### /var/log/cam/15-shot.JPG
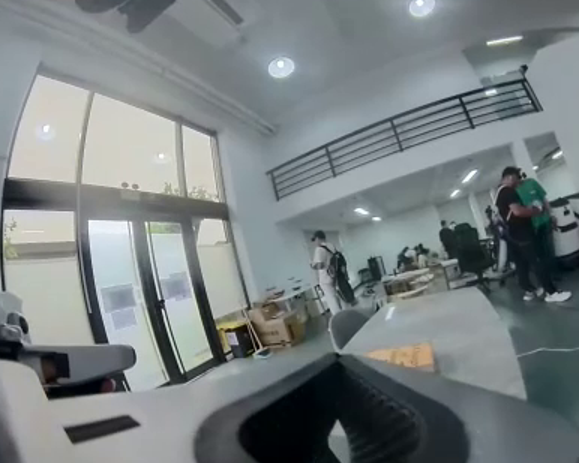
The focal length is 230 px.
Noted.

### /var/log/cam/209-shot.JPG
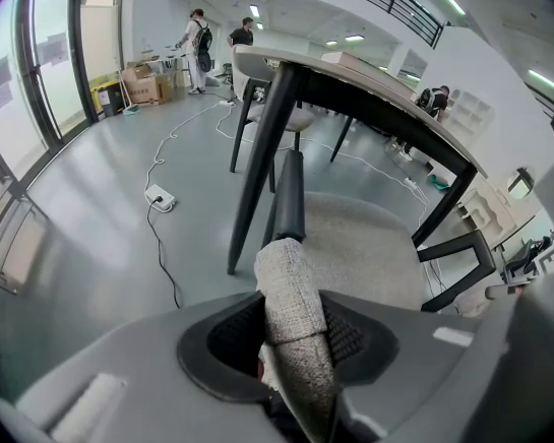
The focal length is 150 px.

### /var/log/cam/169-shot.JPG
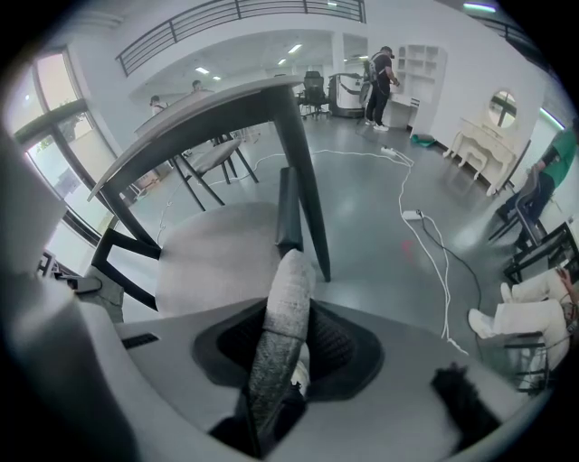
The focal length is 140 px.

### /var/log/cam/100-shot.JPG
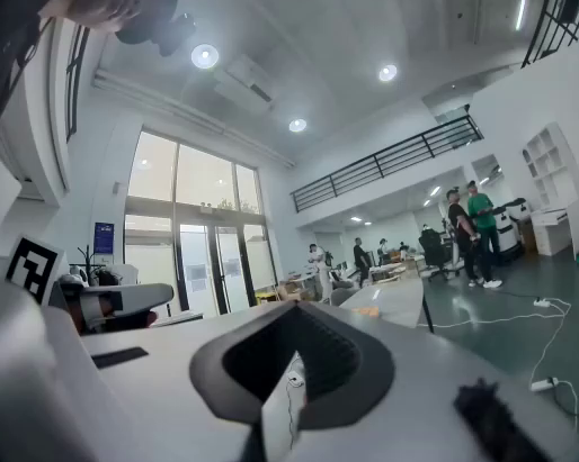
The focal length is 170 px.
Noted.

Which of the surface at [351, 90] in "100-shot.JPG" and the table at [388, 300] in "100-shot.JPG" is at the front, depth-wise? Pretty sure it's the table at [388, 300] in "100-shot.JPG".
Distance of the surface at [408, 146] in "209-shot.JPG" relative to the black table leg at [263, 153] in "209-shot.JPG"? They're about 3.33 metres apart.
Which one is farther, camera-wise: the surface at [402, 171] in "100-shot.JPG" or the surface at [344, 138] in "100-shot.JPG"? My answer is the surface at [344, 138] in "100-shot.JPG".
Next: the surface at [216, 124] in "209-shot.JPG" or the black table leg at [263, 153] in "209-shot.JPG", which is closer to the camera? That's the black table leg at [263, 153] in "209-shot.JPG".
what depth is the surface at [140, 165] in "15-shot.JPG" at It's 3.27 metres away.
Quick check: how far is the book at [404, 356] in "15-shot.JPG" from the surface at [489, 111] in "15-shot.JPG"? Looks like 5.18 metres.
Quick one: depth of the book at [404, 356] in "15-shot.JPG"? 0.58 metres or so.
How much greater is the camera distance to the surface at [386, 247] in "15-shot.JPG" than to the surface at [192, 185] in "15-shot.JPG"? The surface at [386, 247] in "15-shot.JPG" is farther by 2.49 metres.
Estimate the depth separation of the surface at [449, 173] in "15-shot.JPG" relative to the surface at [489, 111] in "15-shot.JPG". 1.10 metres, approximately.
